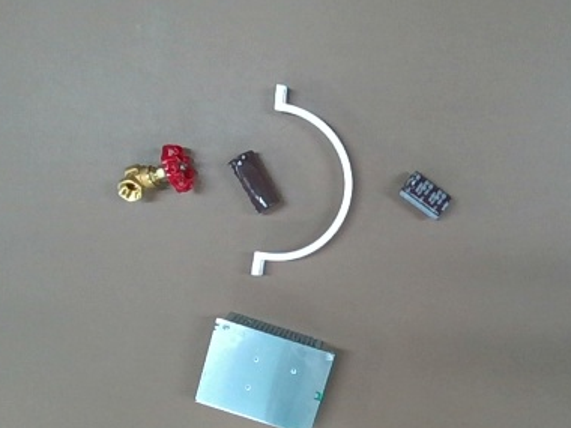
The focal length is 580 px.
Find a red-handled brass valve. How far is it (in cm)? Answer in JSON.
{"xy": [175, 170], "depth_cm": 58.6}
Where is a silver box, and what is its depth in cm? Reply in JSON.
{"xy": [265, 373], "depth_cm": 62.1}
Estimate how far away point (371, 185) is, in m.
0.619
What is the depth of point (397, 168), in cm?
61.4
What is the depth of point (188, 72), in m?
0.613
